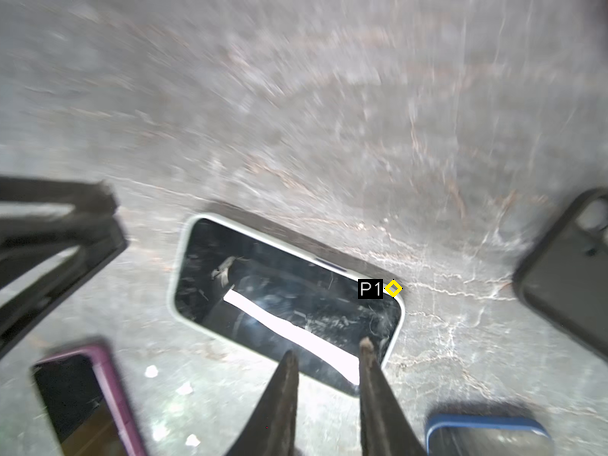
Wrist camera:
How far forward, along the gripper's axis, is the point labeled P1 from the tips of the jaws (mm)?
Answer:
67 mm
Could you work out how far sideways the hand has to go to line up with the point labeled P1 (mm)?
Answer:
Right: 45 mm
